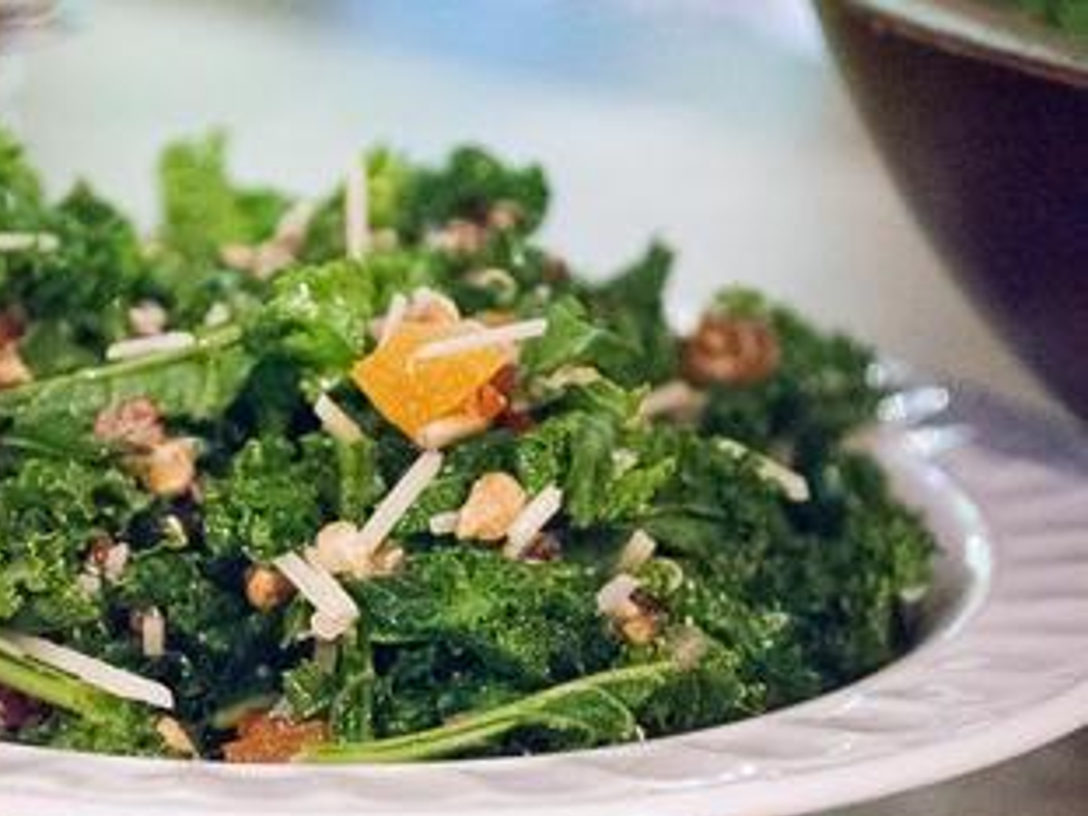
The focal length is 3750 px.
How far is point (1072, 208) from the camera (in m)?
0.638
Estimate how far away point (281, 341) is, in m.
0.613
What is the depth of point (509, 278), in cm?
67.7
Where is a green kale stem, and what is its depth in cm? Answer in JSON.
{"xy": [516, 716], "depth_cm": 56.5}
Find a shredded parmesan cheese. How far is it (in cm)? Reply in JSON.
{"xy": [89, 670], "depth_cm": 58.1}
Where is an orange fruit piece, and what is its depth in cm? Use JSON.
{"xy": [428, 376], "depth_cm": 60.2}
